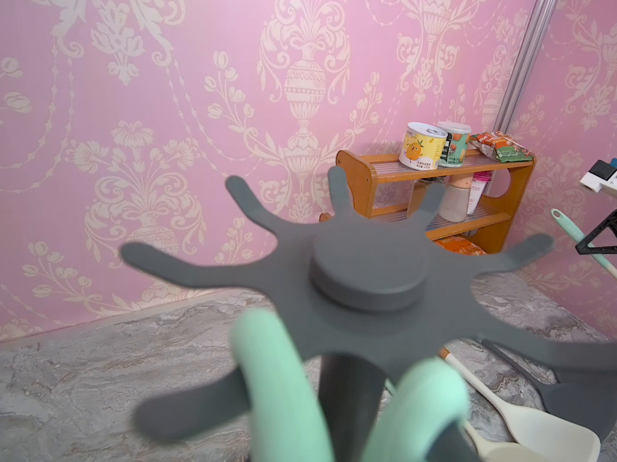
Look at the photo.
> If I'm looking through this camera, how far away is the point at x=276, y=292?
0.071 metres
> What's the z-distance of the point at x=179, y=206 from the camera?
0.576 metres
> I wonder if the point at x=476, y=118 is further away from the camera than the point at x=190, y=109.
yes
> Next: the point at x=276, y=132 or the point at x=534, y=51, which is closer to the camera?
the point at x=276, y=132
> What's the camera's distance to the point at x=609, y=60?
0.555 metres
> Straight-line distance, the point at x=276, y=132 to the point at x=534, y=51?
0.696 metres
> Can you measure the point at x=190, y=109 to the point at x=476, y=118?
0.696 metres
